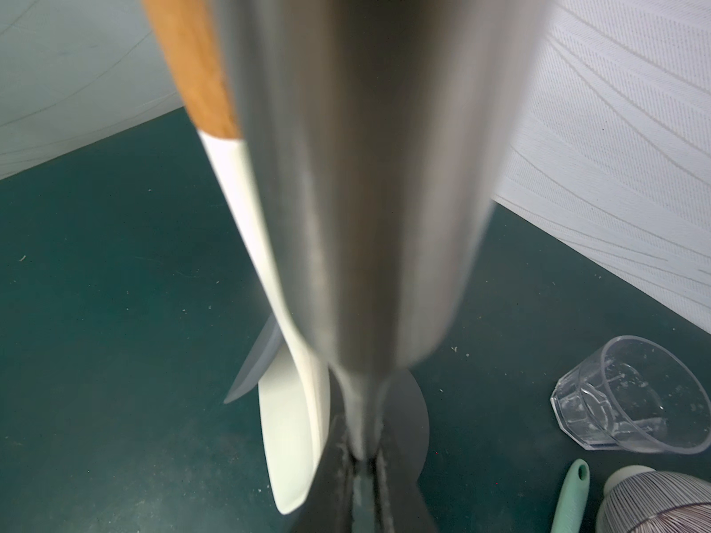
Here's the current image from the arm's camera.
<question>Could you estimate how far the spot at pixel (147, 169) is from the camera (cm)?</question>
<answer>47.2 centimetres</answer>
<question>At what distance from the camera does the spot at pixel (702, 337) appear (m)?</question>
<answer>0.374 metres</answer>
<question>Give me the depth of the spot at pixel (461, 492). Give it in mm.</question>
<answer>271 millimetres</answer>
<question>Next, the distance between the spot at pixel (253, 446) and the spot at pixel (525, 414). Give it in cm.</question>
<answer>27.0 centimetres</answer>
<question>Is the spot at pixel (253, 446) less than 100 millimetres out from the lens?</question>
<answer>No</answer>
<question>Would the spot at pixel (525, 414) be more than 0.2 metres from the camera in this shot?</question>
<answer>Yes</answer>
